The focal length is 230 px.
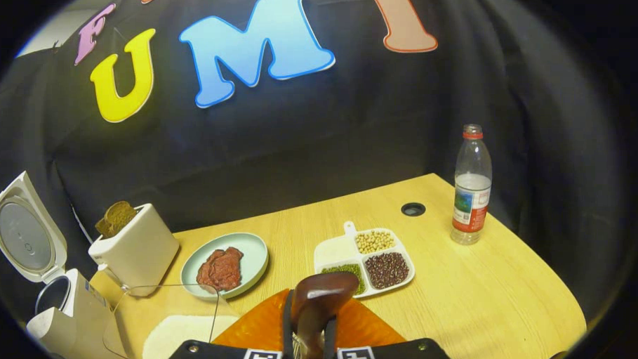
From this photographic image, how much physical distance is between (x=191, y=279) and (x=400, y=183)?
21.87 inches

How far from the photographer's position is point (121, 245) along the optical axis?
301mm

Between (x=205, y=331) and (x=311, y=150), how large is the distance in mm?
462

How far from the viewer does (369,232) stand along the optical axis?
1.327ft

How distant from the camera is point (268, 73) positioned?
16.90 inches

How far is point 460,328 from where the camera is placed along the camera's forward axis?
184 mm

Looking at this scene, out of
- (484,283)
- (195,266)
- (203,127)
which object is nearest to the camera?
(484,283)

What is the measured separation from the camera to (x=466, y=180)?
0.906 feet

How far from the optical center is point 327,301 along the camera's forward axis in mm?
82

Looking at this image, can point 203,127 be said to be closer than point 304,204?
Yes

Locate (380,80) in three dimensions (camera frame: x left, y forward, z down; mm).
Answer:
(-137, 439, -247)

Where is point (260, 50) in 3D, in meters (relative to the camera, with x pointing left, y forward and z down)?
(0.122, 0.405, -0.323)

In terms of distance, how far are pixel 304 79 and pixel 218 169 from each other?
0.314 meters

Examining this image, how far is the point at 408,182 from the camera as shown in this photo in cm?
54.4

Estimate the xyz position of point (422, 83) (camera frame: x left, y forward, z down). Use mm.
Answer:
(-243, 441, -256)

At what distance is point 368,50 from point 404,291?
0.519m

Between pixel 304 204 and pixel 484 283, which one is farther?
pixel 304 204

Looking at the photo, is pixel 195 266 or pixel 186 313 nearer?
pixel 186 313

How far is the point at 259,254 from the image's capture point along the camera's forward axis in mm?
426

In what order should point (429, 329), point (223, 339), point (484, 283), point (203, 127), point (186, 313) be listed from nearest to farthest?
point (223, 339) → point (429, 329) → point (484, 283) → point (186, 313) → point (203, 127)

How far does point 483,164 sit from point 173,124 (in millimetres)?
646

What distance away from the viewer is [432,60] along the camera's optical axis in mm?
413

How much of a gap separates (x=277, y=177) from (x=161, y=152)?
0.332 m
